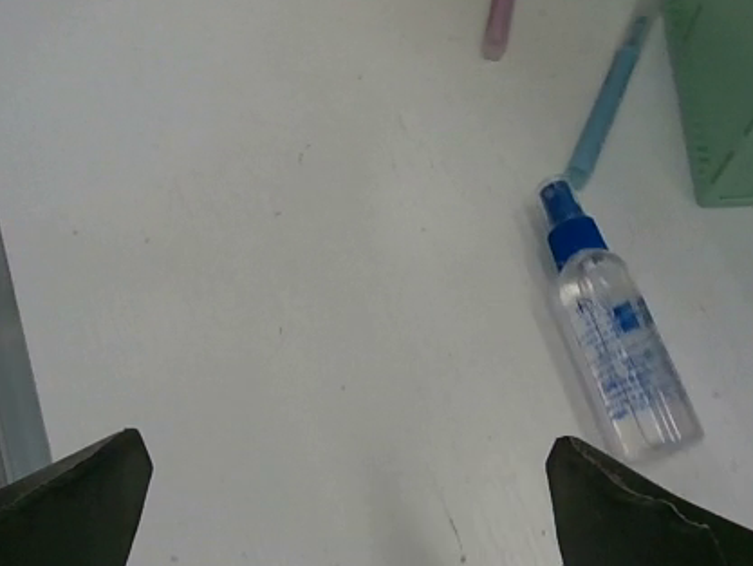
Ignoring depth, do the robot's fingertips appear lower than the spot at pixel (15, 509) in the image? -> No.
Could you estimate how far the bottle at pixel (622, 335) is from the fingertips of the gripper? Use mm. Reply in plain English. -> The gap from the gripper tips to the bottle at pixel (622, 335) is around 181 millimeters.
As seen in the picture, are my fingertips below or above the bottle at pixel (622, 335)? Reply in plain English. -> The fingertips appear below the bottle at pixel (622, 335) in the picture.
